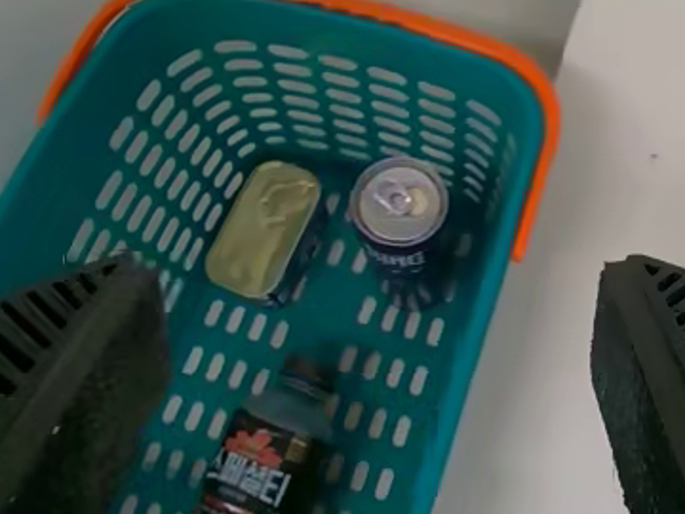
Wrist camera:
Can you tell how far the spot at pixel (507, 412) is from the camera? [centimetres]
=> 39.2 cm
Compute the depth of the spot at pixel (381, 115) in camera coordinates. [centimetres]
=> 50.9 cm
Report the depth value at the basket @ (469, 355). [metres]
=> 0.336 m
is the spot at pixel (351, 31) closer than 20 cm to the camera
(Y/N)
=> N
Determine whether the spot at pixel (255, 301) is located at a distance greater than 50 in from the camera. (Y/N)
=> N
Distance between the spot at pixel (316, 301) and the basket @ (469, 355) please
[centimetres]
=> 24.6 cm
